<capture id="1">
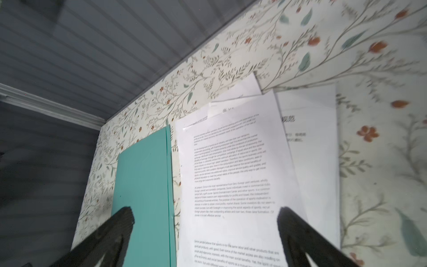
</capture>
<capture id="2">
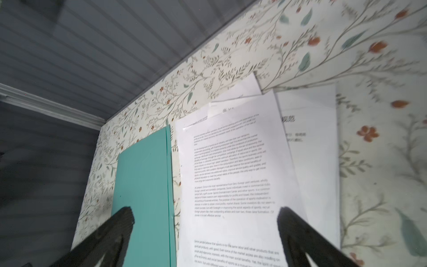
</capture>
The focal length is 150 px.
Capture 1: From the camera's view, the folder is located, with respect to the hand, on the left.
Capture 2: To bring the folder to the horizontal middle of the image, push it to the right.
